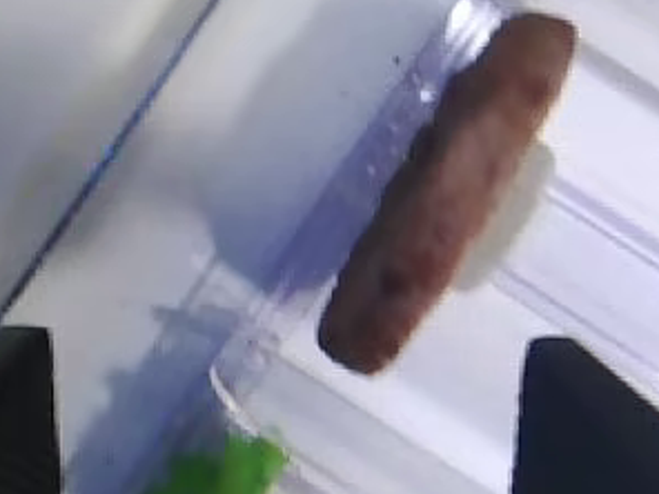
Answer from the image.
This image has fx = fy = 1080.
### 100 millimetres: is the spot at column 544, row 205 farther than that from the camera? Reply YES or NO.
YES

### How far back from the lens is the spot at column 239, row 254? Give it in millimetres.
Roughly 300 millimetres

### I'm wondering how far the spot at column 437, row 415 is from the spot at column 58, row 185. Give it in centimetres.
Roughly 12.2 centimetres

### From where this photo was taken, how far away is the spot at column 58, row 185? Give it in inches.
Roughly 11.7 inches

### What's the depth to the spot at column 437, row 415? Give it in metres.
Roughly 0.303 metres

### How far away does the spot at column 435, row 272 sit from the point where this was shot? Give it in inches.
Roughly 8.0 inches

